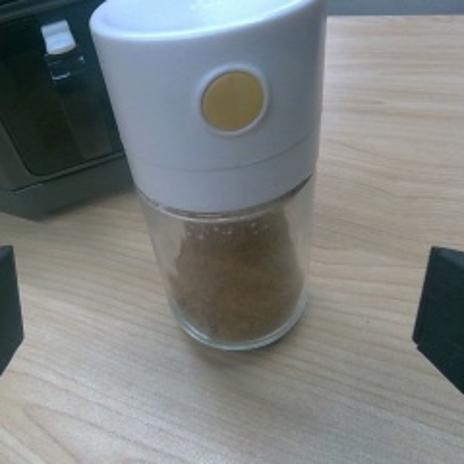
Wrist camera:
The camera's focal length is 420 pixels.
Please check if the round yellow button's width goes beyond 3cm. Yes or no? No.
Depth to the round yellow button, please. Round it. 9cm.
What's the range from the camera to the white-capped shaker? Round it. 9cm.
